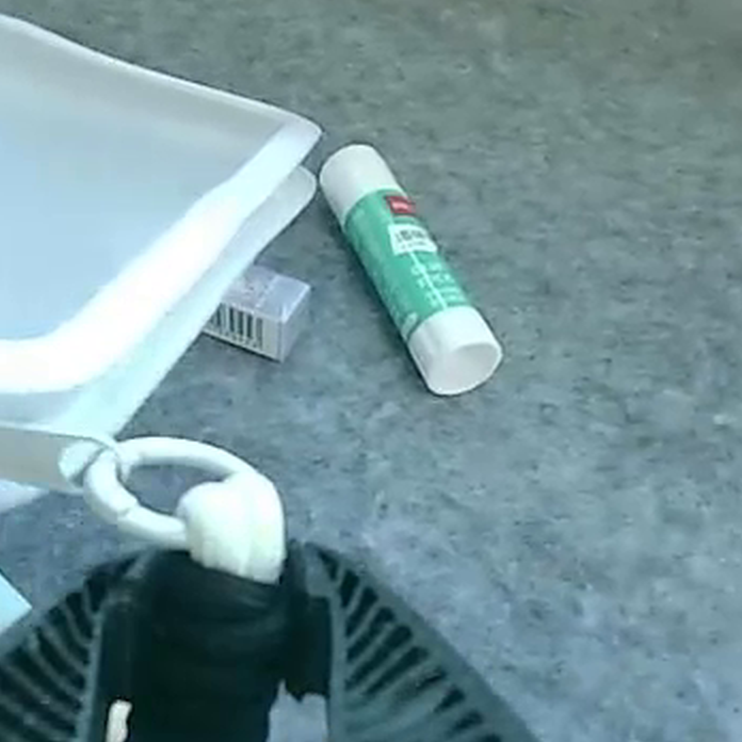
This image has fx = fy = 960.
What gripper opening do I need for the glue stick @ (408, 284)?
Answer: 1.9 centimeters
